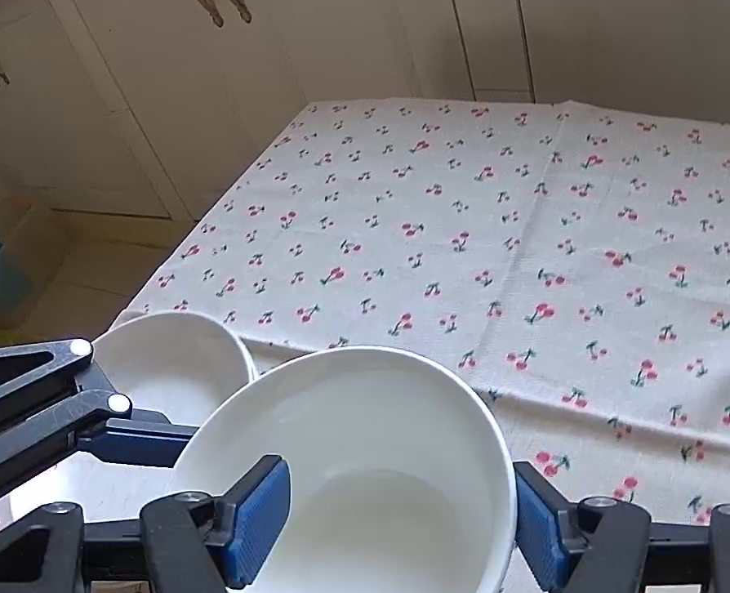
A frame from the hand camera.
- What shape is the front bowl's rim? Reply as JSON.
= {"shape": "round"}
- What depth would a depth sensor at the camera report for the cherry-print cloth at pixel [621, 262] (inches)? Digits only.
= 14.2
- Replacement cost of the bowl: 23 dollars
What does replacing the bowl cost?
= Replacing the bowl costs 23 dollars.
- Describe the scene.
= Black gripper jaws with blue pads are positioned around a white bowl at the front, with another white bowl-like dish to its left. They are at the edge of a table covered with a white cloth printed with small red cherries. Pale cabinet doors stand in the background.
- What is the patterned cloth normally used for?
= Covering a table
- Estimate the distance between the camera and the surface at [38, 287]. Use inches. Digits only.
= 63.8
